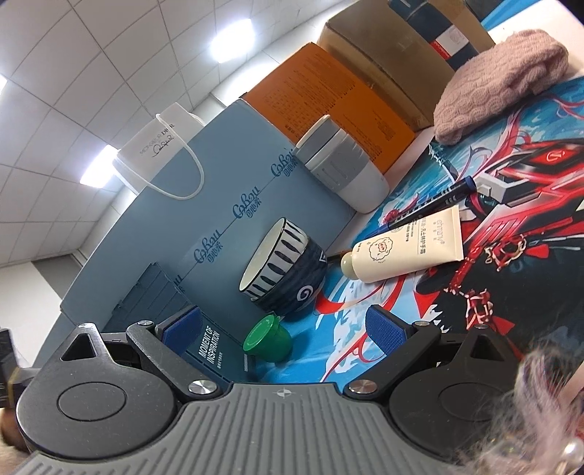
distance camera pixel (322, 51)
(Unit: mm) ~435 mm.
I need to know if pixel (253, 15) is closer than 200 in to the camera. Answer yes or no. Yes.
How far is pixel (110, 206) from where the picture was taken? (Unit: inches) ~148 in.
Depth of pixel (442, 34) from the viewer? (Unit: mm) ~288 mm.
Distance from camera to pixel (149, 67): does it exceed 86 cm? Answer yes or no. Yes.
